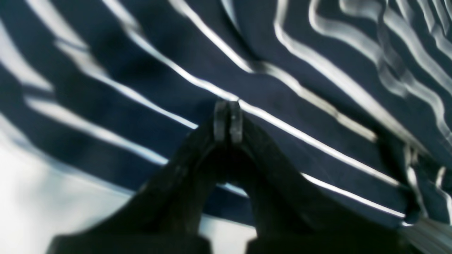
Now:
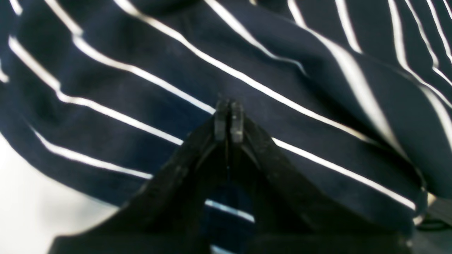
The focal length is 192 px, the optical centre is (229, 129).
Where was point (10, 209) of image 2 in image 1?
out of view
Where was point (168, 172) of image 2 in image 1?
on the gripper
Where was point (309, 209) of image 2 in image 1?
on the gripper
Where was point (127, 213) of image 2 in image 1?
on the gripper
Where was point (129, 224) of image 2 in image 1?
on the gripper
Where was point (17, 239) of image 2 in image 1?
out of view
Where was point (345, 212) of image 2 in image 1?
on the gripper
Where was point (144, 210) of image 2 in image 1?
on the gripper
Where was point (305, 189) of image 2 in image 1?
on the gripper
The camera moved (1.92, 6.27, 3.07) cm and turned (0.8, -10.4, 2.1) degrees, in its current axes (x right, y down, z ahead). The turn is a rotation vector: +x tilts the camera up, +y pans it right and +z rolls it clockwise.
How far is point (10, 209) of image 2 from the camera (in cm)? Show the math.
Same point in image 1: out of view, so can't triangulate
Estimated depth ≈ 12.4 cm
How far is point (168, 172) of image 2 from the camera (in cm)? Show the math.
Same point in image 1: it moves with the camera, so can't triangulate
Estimated depth ≈ 6.7 cm
